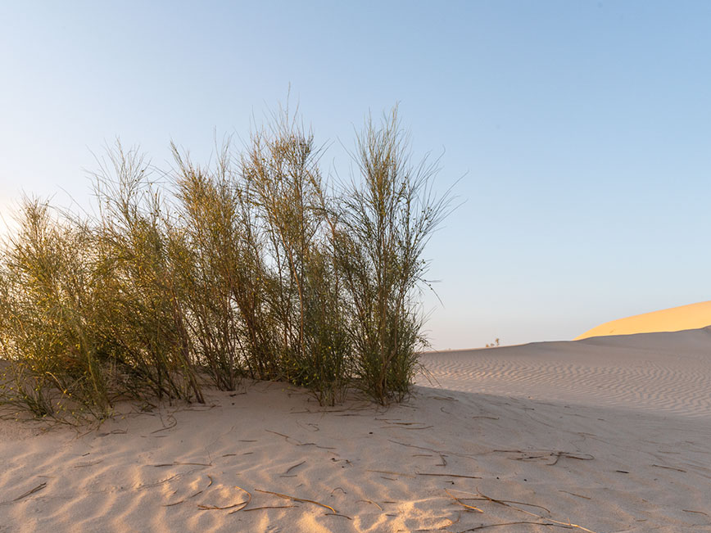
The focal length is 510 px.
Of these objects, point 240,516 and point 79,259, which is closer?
point 240,516

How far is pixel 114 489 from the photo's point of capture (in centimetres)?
342

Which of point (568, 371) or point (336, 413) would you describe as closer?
point (336, 413)

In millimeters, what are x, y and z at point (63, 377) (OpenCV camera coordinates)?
(-3063, 1162, 5207)

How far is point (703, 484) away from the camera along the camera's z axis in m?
4.43

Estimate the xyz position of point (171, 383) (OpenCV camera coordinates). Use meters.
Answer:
(-1.99, 1.27, 5.40)

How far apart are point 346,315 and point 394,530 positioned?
3186 millimetres

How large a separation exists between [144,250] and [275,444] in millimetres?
2461

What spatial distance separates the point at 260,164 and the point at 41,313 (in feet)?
9.10

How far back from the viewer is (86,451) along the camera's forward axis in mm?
4112

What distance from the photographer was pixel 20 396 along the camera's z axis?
498 centimetres

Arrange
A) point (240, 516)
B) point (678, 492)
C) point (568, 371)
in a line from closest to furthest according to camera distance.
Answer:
point (240, 516)
point (678, 492)
point (568, 371)

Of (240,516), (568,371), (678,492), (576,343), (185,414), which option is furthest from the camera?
(576,343)

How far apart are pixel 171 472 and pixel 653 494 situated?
3747 mm

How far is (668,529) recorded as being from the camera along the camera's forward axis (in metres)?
3.21

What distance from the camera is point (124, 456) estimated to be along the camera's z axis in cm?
403

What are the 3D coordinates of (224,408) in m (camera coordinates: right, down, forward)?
(-1.39, 1.51, 5.29)

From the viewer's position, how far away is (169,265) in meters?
5.34

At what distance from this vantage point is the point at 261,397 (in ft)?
18.8

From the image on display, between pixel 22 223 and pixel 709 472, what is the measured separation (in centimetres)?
772

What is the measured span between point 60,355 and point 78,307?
511mm

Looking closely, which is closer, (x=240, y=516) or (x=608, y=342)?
(x=240, y=516)

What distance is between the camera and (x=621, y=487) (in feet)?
13.6
